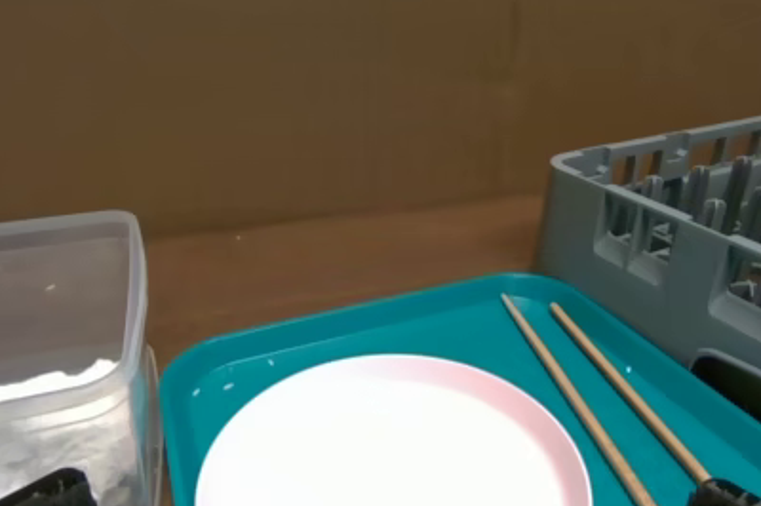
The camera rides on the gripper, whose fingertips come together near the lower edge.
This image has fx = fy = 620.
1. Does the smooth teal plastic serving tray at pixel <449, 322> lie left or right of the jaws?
Right
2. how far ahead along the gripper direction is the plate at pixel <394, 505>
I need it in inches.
6.0 inches
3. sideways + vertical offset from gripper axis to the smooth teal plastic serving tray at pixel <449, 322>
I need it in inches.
Right 1.6 inches and down 5.9 inches
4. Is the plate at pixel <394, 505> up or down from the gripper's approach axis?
Down
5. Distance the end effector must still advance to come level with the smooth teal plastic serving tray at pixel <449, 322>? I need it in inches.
12.7 inches
